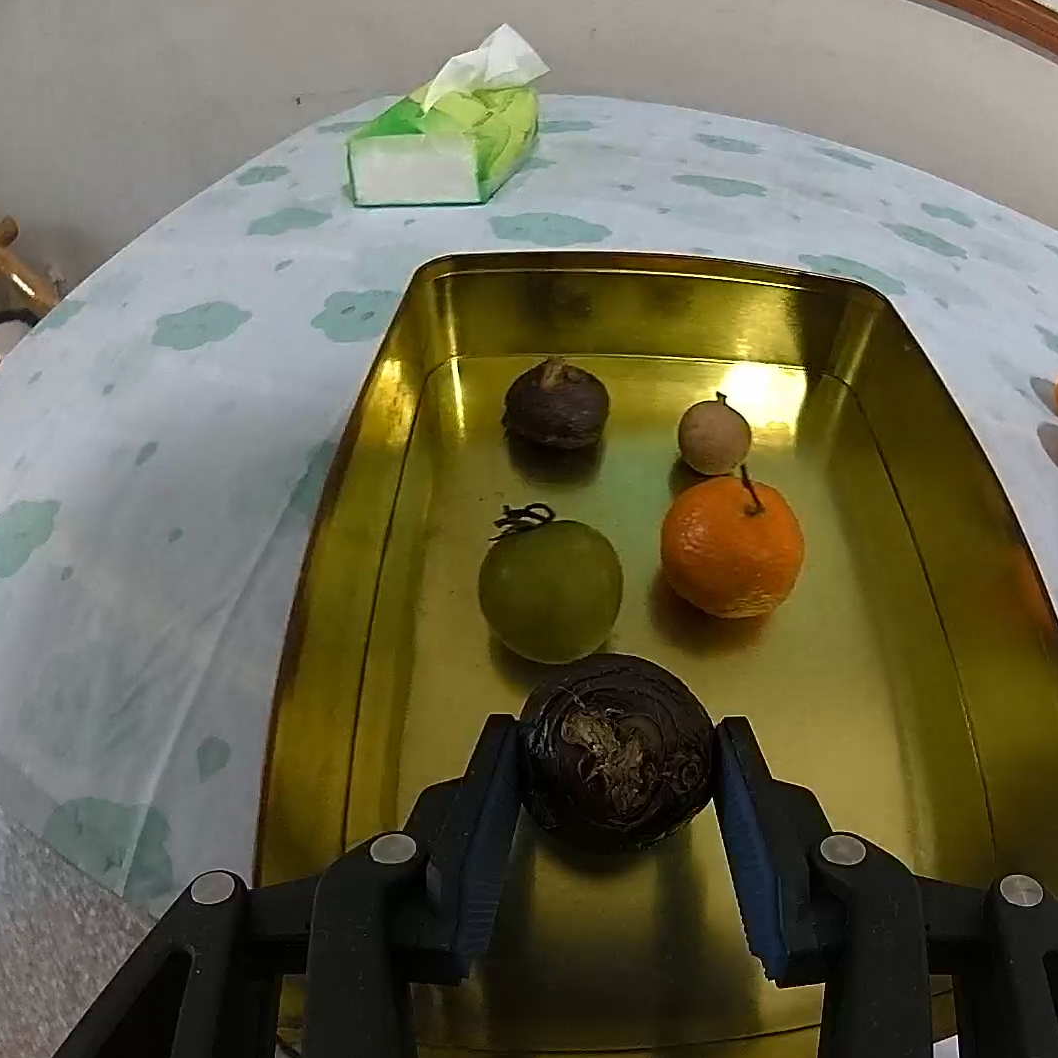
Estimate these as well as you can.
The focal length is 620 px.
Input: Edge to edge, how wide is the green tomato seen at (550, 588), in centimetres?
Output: About 3.6 cm
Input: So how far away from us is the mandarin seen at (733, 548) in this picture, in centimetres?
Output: About 15.3 cm
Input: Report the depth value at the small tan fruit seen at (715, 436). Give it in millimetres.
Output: About 193 mm
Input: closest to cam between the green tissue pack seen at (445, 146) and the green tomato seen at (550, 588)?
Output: The green tomato
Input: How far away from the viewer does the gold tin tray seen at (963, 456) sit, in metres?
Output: About 0.163 m
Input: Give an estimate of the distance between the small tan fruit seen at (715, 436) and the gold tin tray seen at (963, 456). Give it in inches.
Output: About 3.1 in
